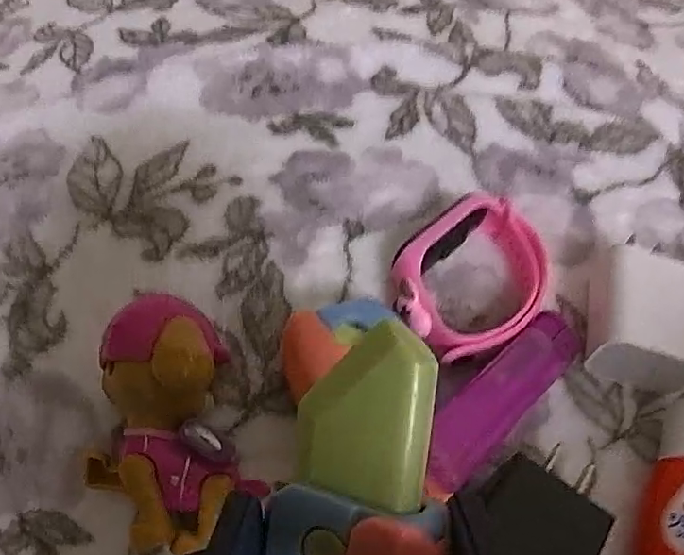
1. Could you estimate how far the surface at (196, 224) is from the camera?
I'd estimate 0.22 m.
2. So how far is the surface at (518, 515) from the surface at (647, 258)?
Approximately 0.11 m.
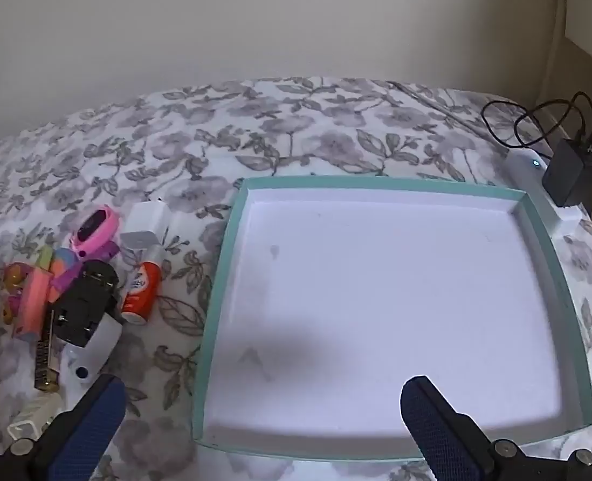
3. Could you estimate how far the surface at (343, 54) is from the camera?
I'd estimate 0.50 m.
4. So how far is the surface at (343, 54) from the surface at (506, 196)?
Approximately 0.36 m.
